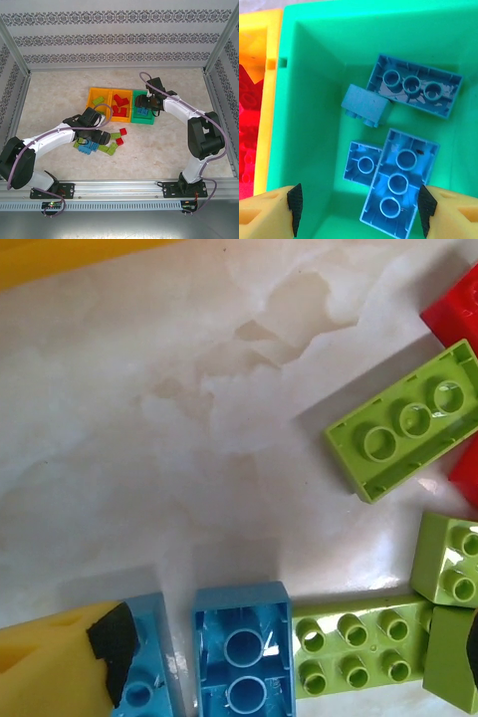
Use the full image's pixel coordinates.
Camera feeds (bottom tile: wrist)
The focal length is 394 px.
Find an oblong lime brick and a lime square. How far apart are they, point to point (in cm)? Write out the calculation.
Oblong lime brick: at (358, 647), depth ≈ 14.2 cm
Lime square: at (470, 558), depth ≈ 14.3 cm
Difference across the image ≈ 5.2 cm
Depth difference = 14.3 - 14.2 = 0.1 cm
Straight-line distance = √(difference across the image² + depth difference²) = √(5.2² + 0.1²) = 5.2 cm
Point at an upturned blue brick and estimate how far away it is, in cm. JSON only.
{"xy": [242, 652], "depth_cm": 13.2}
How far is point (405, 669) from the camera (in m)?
0.148
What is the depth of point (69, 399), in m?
0.133
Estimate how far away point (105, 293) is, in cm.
13.3
